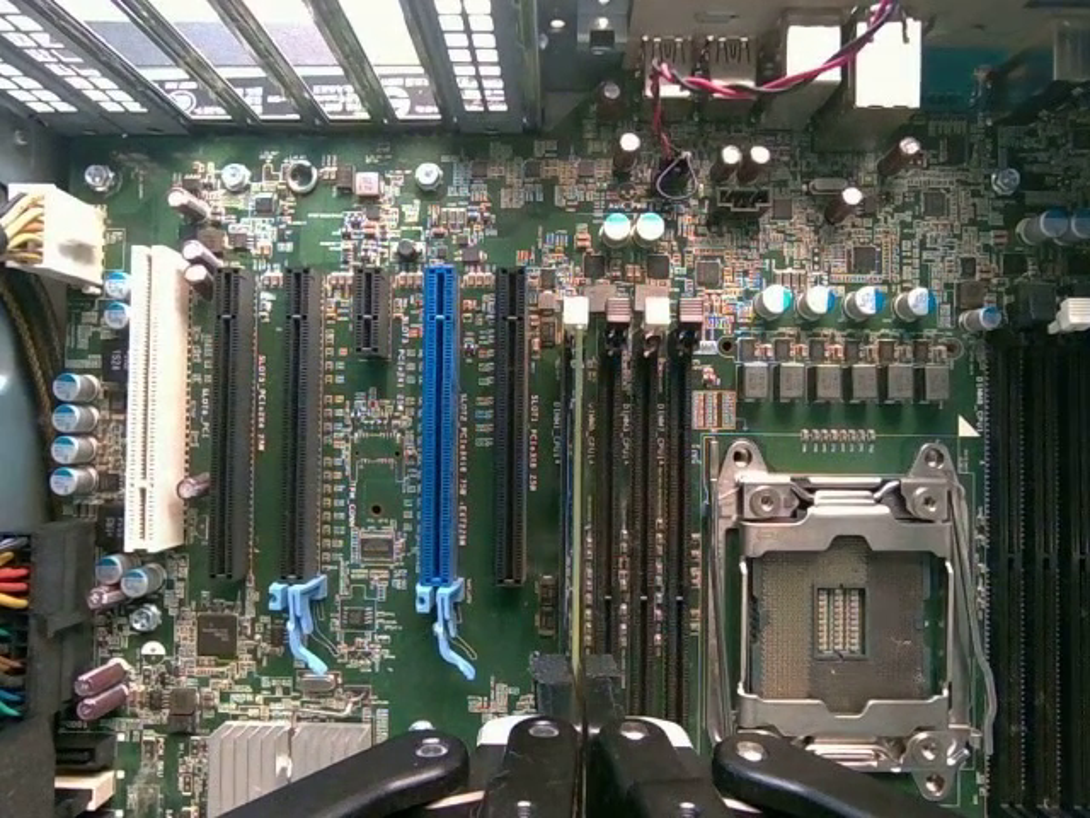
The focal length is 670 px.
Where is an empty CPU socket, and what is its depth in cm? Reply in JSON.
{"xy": [843, 595], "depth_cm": 19.3}
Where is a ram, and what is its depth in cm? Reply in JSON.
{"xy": [573, 496], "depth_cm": 19.4}
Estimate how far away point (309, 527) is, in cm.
19.5
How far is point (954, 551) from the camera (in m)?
0.192
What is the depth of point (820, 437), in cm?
19.7
